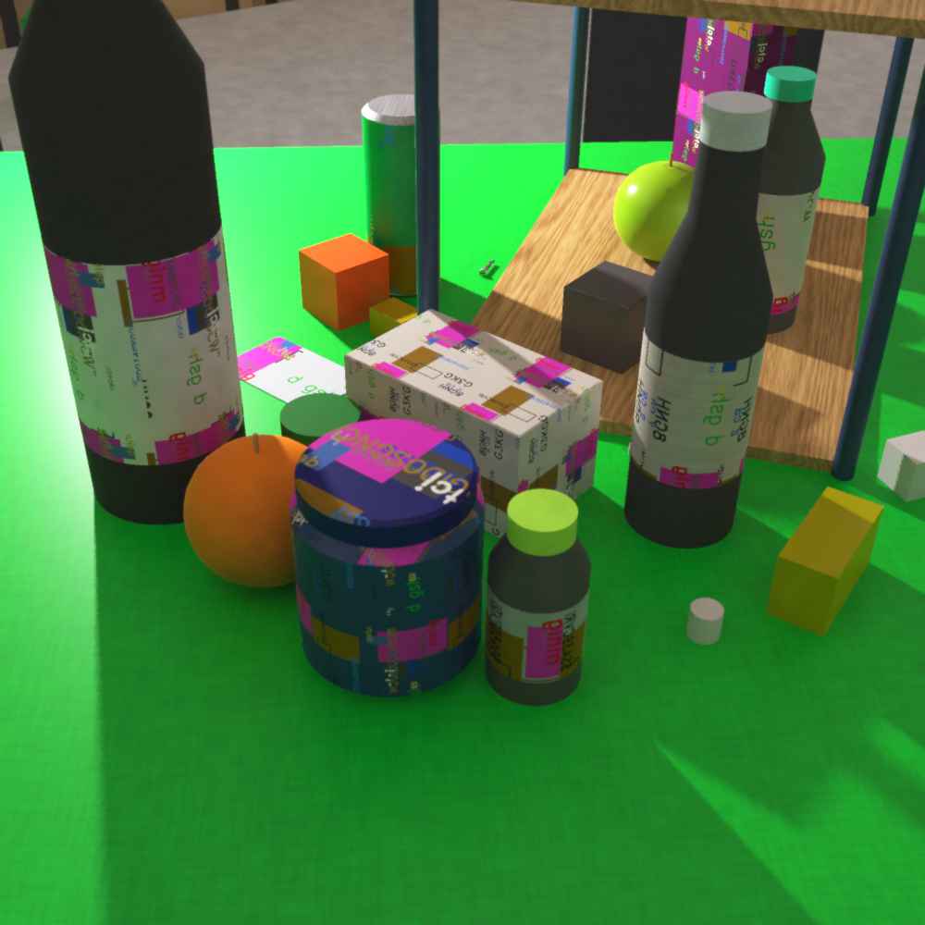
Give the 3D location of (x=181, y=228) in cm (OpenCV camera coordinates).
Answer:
(-13.3, -11.1, 56.8)

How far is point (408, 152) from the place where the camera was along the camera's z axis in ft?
2.644

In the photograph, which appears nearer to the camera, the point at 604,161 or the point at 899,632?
the point at 899,632

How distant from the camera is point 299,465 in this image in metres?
0.524

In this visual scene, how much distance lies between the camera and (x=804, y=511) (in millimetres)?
670

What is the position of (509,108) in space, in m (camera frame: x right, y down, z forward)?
(0.133, -1.008, 3.429)

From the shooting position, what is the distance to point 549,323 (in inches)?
32.56

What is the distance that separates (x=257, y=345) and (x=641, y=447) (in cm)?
30.7

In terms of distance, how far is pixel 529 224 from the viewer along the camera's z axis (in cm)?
98.0

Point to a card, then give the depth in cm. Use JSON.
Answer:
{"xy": [289, 371], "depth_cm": 78.6}

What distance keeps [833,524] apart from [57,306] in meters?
0.402

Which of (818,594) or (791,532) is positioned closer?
(818,594)

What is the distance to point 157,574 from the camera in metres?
0.621

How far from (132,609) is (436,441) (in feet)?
0.601

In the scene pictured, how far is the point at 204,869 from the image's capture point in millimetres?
477

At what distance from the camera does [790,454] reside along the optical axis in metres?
0.703

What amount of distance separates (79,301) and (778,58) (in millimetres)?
544

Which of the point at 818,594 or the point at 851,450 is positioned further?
the point at 851,450
